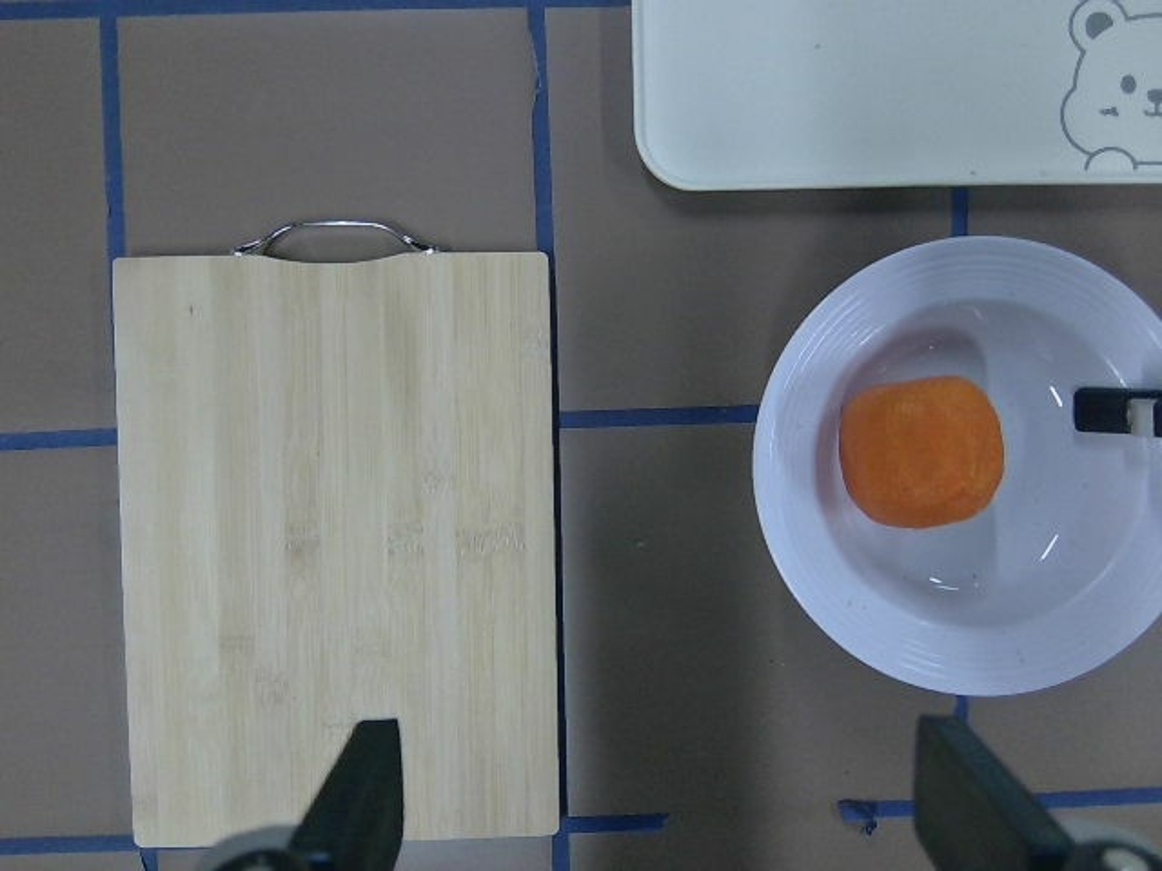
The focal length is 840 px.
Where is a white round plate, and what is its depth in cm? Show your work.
Position in the image: (1019, 597)
Opposite edges: (957, 238), (957, 692)
Span in pixels = 692 − 238 = 454 px
Actual span ≈ 24.8 cm
Distance = focal length × actual span ÷ span in pixels = 840 × 24.8 ÷ 454 = 45.9 cm
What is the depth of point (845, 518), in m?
0.47
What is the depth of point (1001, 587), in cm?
49.5
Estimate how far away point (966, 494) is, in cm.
42.1
